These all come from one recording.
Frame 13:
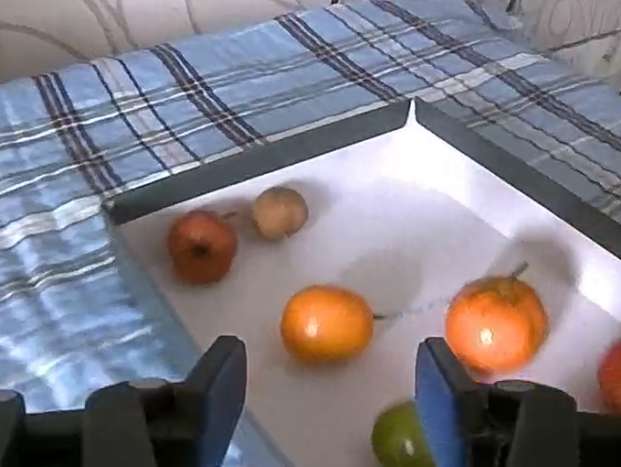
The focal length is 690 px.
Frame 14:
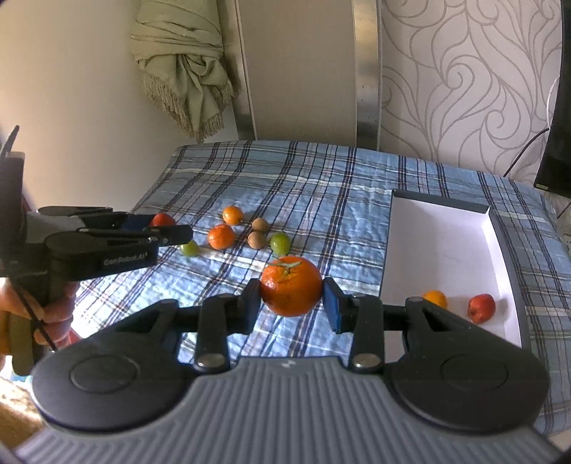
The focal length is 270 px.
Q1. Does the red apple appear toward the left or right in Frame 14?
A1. Right.

